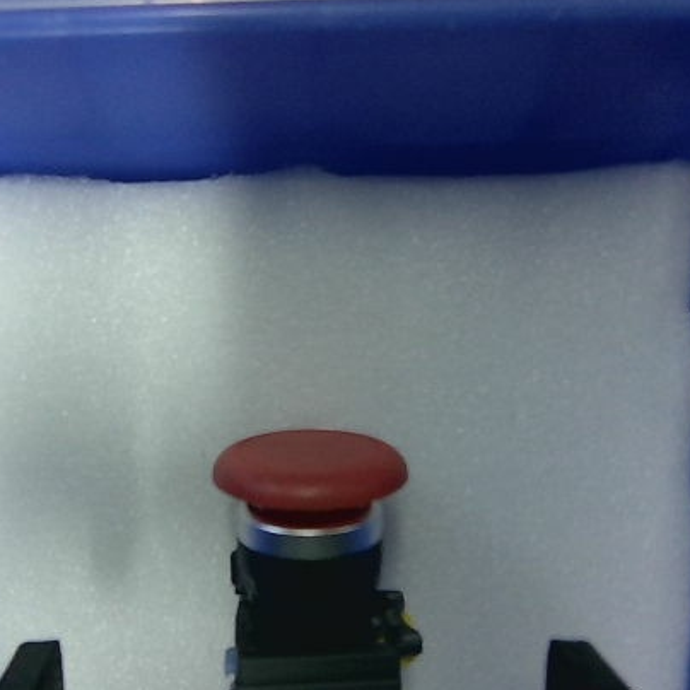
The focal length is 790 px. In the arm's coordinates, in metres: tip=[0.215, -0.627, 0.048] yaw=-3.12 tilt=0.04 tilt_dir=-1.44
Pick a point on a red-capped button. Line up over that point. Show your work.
Red-capped button: pixel (313, 591)
Spot straight below the gripper: (311, 656)
Offset right in the picture ≈ 0.000 m
Offset up in the picture ≈ 0.016 m
Picture right, in the arm's axes = (cos(yaw), sin(yaw)) = (cos(-3.12), sin(-3.12)) = (-1.000, -0.022)
Picture up, in the arm's axes = (-sin(yaw), cos(yaw)) = (0.022, -1.000)
Move = offset right * picture right + offset up * picture up = 0.000 * (-1.000, -0.022) + 0.016 * (0.022, -1.000) = (0.000, -0.016) m
New position = tip + move = (0.215, -0.627) + (0.000, -0.016) = (0.215, -0.643) m
Length of the move = sqrt(0.000^2 + (-0.016)^2) = 0.016 m
Lined up before the move (within 0.02 m)? 0.016 < 0.02, so yes
